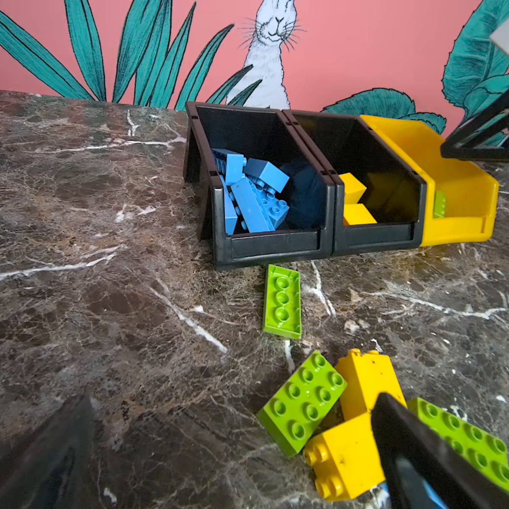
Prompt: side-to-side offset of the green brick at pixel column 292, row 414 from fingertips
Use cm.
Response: Looks like 4.4 centimetres to the right.

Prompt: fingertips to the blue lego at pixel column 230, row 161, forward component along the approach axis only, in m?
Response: Close to 0.250 metres.

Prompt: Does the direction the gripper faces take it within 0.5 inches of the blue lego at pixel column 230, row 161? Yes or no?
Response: no

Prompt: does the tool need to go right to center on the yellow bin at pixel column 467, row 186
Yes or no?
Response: yes

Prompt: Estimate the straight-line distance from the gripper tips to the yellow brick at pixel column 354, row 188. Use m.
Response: About 0.330 metres straight-line.

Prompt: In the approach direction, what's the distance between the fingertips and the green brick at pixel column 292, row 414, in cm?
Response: Close to 6.2 centimetres.

